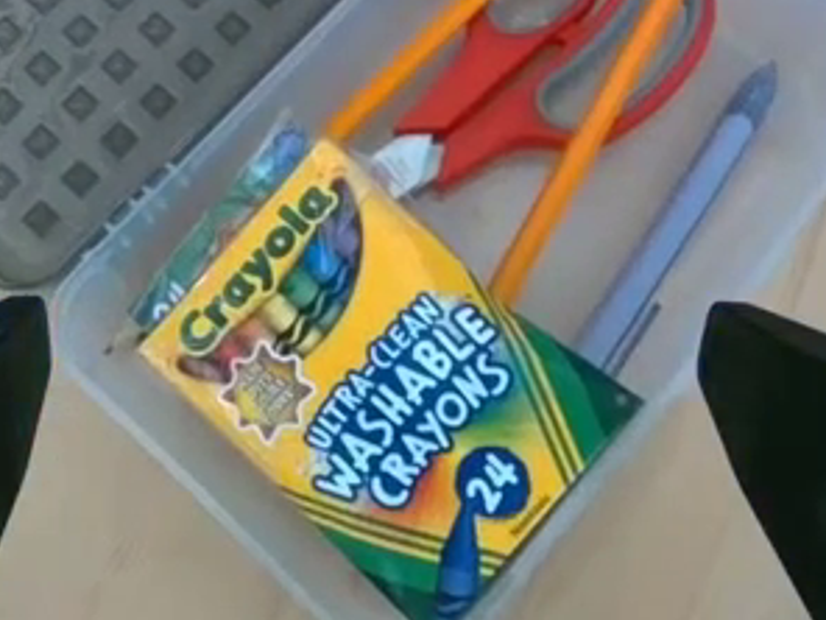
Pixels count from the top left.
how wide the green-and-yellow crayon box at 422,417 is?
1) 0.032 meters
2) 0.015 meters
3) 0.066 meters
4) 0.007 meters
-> 3
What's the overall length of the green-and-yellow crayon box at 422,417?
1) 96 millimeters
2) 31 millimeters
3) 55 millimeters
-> 1
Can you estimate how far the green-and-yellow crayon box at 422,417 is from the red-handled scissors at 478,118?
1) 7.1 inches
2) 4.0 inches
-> 2
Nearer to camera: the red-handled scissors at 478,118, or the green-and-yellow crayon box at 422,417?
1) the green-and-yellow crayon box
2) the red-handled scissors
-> 1
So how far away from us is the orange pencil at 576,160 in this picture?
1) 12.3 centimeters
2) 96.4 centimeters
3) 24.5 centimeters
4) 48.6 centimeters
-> 3
